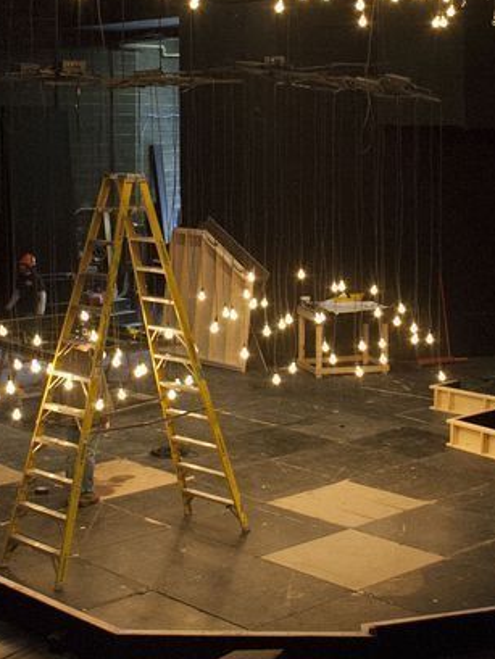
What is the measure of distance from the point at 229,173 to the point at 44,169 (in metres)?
4.11

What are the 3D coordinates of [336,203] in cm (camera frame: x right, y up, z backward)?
(112, 159, -1602)

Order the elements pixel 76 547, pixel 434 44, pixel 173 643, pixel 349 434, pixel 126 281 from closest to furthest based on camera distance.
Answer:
pixel 173 643 → pixel 76 547 → pixel 349 434 → pixel 434 44 → pixel 126 281

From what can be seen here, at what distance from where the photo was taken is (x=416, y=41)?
15474 millimetres

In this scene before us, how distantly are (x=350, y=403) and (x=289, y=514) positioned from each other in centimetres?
376

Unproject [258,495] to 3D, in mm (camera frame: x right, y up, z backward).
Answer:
(92, -1325, -10471)

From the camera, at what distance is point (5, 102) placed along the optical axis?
19.4 metres

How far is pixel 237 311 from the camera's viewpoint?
50.6 ft

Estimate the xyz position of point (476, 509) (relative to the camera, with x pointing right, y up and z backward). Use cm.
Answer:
(178, -139, -1012)

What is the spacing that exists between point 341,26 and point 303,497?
7450mm

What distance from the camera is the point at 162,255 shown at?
8.97 metres

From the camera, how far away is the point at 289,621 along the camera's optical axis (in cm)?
796

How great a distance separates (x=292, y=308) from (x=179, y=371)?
1.82 m

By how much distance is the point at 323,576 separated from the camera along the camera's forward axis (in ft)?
28.7

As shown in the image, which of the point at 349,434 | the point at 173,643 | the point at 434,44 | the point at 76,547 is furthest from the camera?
the point at 434,44

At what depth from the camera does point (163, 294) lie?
18.8m

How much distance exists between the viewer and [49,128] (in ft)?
64.0

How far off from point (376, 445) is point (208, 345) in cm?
437

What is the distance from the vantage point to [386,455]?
11646 millimetres

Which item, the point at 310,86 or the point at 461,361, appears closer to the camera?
the point at 310,86

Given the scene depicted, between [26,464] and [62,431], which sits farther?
[62,431]

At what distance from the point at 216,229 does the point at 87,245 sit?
7.05m

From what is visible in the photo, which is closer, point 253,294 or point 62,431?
point 62,431
